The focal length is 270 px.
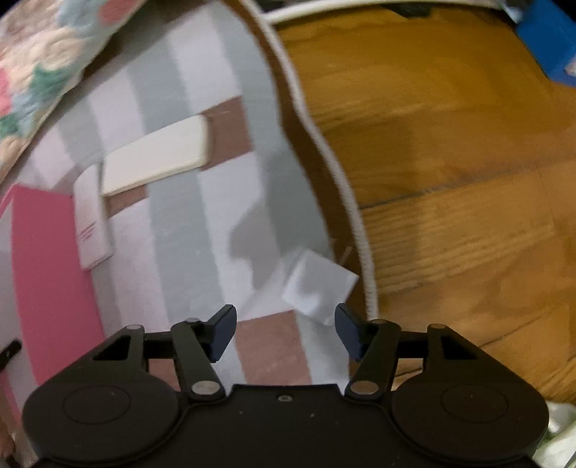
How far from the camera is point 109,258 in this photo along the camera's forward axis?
0.813 feet

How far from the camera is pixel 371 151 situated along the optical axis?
201 mm

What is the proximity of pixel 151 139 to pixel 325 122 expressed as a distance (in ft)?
0.554

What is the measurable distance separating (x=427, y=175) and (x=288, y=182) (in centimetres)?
11.4

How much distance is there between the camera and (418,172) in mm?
191

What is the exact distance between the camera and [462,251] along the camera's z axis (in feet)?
0.587

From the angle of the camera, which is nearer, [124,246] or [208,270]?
[208,270]

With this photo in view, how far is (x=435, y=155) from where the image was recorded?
0.620 feet

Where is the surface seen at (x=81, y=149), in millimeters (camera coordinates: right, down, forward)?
(-270, -131, 259)

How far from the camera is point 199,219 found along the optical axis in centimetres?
22.5

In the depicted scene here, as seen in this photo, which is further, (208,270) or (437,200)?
(208,270)

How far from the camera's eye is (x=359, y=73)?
8.19 inches

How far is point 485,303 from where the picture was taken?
0.560 ft

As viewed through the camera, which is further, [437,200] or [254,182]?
[254,182]

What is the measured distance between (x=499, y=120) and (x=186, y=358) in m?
0.299

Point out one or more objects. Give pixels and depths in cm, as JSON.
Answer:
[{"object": "small white block", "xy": [318, 288], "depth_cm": 17.7}]

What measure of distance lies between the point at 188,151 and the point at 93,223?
0.471 ft

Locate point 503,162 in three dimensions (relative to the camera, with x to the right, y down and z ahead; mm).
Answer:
(194, -79, 173)
